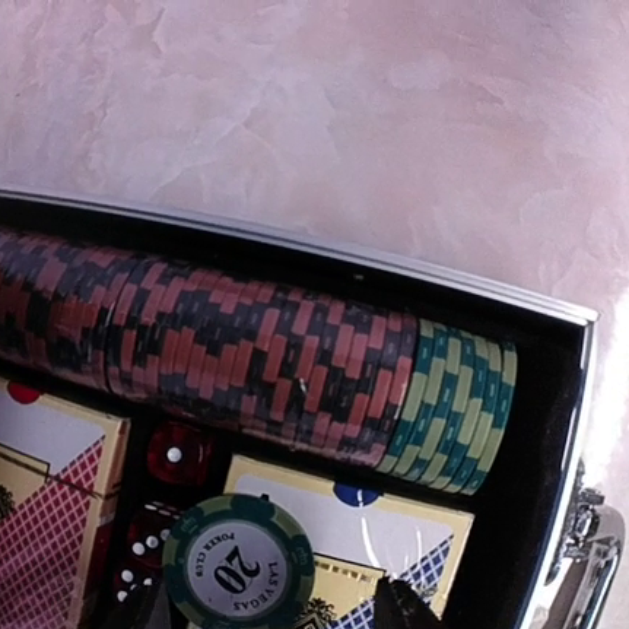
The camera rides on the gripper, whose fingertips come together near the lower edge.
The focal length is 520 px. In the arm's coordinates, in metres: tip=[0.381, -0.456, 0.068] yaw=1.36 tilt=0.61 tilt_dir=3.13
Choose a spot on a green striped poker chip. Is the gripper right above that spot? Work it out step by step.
Green striped poker chip: at (240, 575)
Where the gripper would land: (285, 568)
Gap right in the image ~ -0.012 m
Gap up in the image ~ -0.002 m
Image right, in the arm's axes = (cos(yaw), sin(yaw)) = (cos(1.36), sin(1.36)) = (0.209, 0.978)
Image up, in the arm's axes = (-sin(yaw), cos(yaw)) = (-0.978, 0.209)
Move = gap right * image right + gap up * image up = -0.012 * (0.209, 0.978) + (-0.002) * (-0.978, 0.209) = (-0.001, -0.012) m
Goal = tip + move = (0.381, -0.456) + (-0.001, -0.012) = (0.380, -0.468) m
Distance to move = sqrt((-0.001)**2 + (-0.012)**2) = 0.012 m
Lined up (within 0.02 m)? 0.012 < 0.02, so yes
